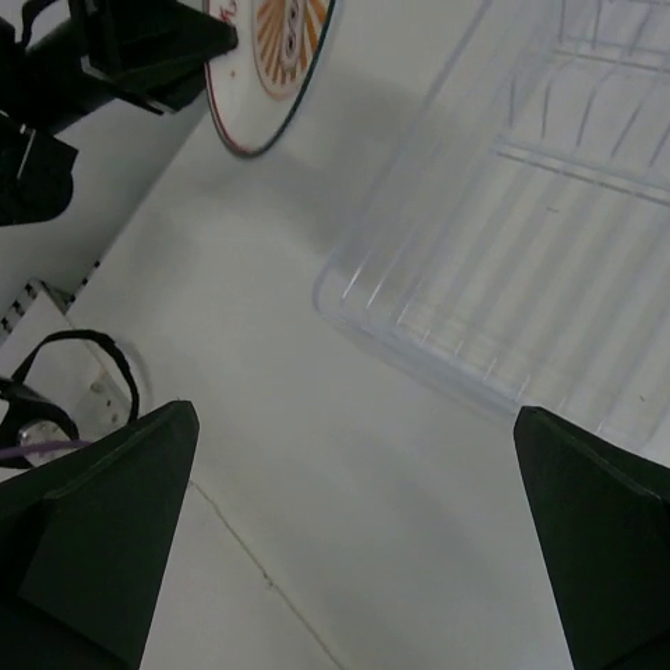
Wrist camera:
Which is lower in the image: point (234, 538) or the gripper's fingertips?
point (234, 538)
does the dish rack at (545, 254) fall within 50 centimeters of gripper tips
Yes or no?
yes
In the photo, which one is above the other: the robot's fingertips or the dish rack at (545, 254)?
the dish rack at (545, 254)
